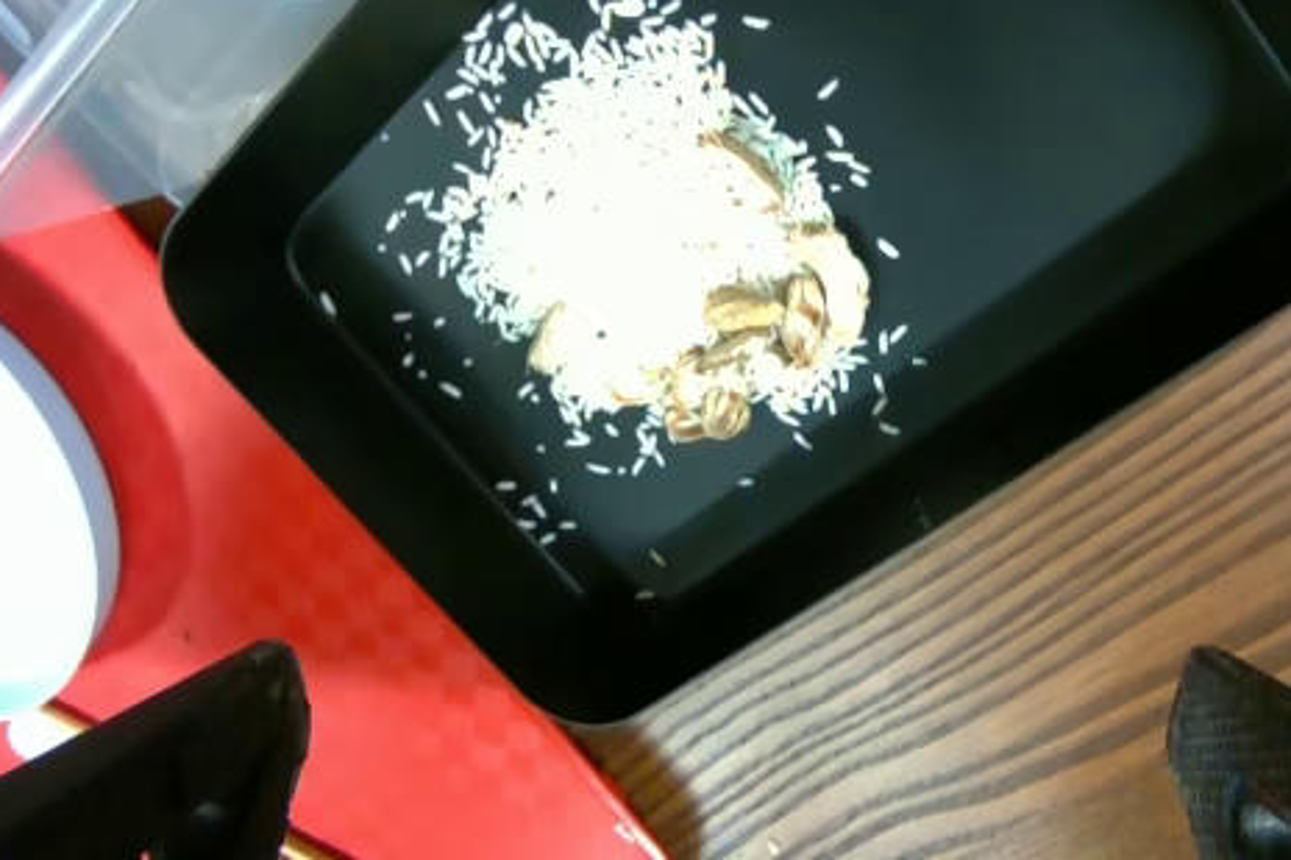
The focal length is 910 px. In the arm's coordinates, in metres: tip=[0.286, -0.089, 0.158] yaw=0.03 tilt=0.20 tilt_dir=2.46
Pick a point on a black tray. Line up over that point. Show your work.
Black tray: pixel (1139, 107)
Going straight down, the gripper lands at: (831, 316)
Gap right in the picture ≈ 0.075 m
Gap up in the picture ≈ 0.056 m
Picture right, in the arm's axes = (cos(yaw), sin(yaw)) = (cos(0.03), sin(0.03)) = (1.000, 0.030)
Picture up, in the arm's axes = (-sin(yaw), cos(yaw)) = (-0.030, 1.000)
Move = gap right × picture right + gap up × picture up = 0.075 × (1.000, 0.030) + 0.056 × (-0.030, 1.000) = (0.073, 0.058) m
New position = tip + move = (0.286, -0.089) + (0.073, 0.058) = (0.359, -0.031) m
Length of the move = √(0.073² + 0.058²) = 0.093 m
Lined up to begin with (within 0.02 m)? 0.093 ≥ 0.02, so no
